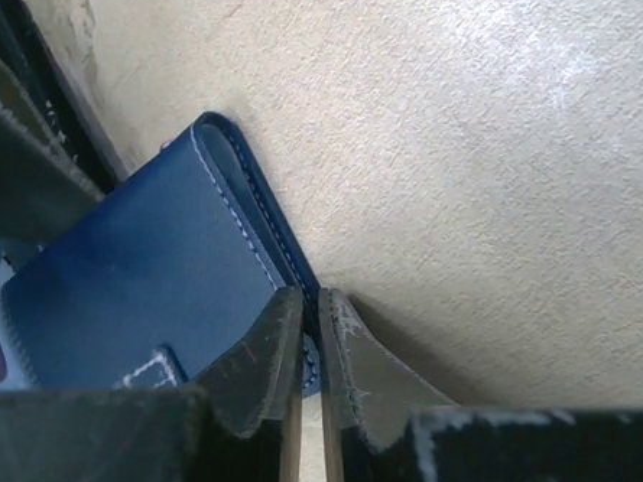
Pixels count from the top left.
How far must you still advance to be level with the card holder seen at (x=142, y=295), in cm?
1.7 centimeters
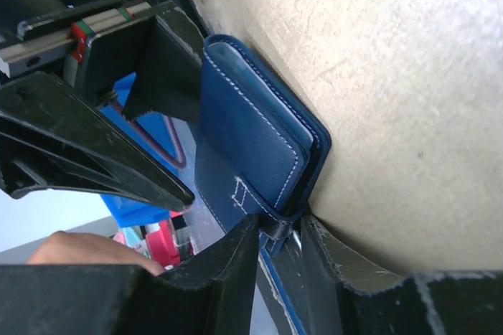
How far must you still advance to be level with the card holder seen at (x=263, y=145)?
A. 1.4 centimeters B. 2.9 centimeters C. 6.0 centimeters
A
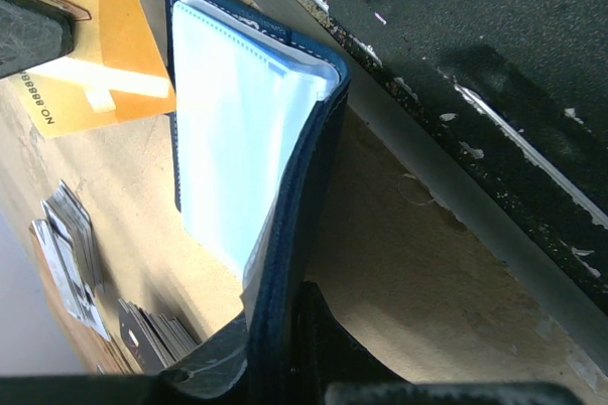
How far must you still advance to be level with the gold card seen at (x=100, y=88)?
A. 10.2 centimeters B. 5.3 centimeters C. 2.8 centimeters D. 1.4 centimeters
B
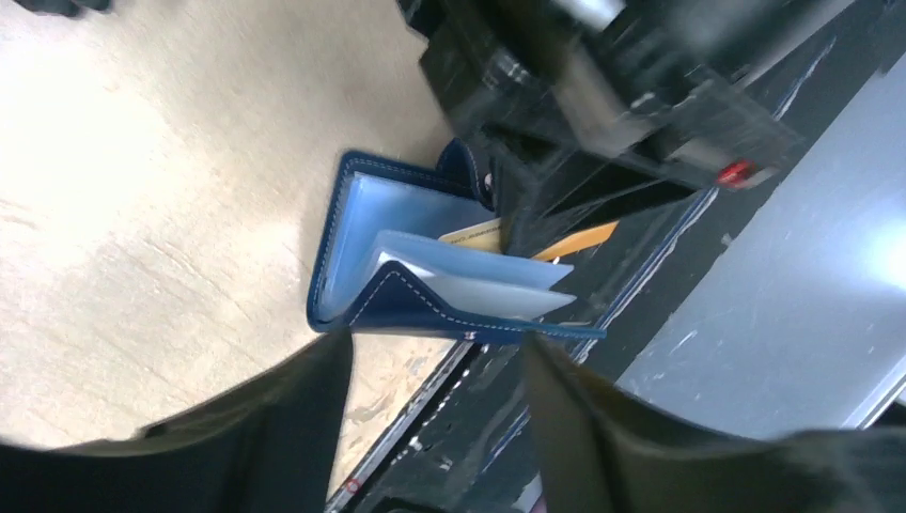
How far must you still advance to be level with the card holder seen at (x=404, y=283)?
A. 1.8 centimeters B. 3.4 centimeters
A
